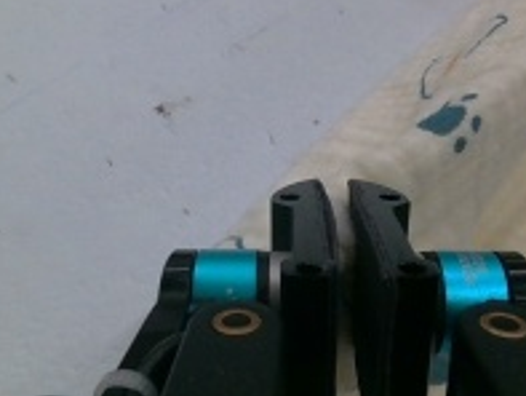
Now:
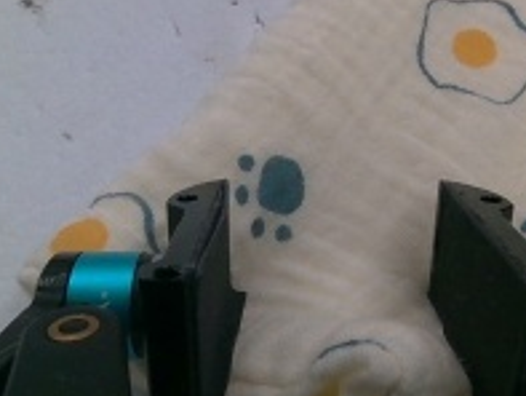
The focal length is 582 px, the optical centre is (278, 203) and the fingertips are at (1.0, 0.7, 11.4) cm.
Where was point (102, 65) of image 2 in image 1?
[215, 161]
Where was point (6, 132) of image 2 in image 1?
[140, 204]
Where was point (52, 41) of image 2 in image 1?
[177, 140]
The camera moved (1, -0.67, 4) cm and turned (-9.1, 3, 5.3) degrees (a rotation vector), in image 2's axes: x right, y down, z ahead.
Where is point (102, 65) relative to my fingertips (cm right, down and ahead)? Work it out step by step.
Match in image 1: (215, 161)
Lens distortion: small
Corrected for the turn = (215, 161) rotated by (9.1, -3, -5.3) degrees = (174, 73)
Disparity in x = 174 - 102 = 72 px
Pixels from centre = 174 - 278 = -104 px
Depth = (focal length * move right - pixels from centre * move ahead) / disparity = (582 * 1 - (-104) * 4) / 72 = (582 - (-416)) / 72 = 998 / 72 = 13.9 cm
Right of the camera = (x - centre x) * depth / focal length = (102 - 278) * 13.9 / 582 = -4.2 cm
Down from the camera = (y - centre y) * depth / focal length = (65 - 203) * 13.9 / 582 = -3.3 cm
From the fingertips = (right, down, depth) - fingertips = (-4.2, -3.3, 13.9) - (1.0, 0.7, 11.4) = (-5.2, -4.0, 2.5) cm
Would closing now pinch that exact spot? no
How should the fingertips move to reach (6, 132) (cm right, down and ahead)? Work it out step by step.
Match in image 1: (140, 204)
Lens distortion: small
Corrected for the turn = (140, 204) rotated by (9.1, -3, -5.3) degrees = (102, 125)
Disparity in x = 102 - 6 = 96 px
Pixels from centre = 102 - 278 = -176 px
Depth = (focal length * move right - pixels from centre * move ahead) / disparity = (582 * 1 - (-176) * 4) / 96 = (582 - (-704)) / 96 = 1286 / 96 = 13.4 cm
Right of the camera = (x - centre x) * depth / focal length = (6 - 278) * 13.4 / 582 = -6.3 cm
Down from the camera = (y - centre y) * depth / focal length = (132 - 203) * 13.4 / 582 = -1.6 cm
From the fingertips = (right, down, depth) - fingertips = (-6.3, -1.6, 13.4) - (1.0, 0.7, 11.4) = (-7.3, -2.3, 2.0) cm
Would closing now pinch that exact spot? no
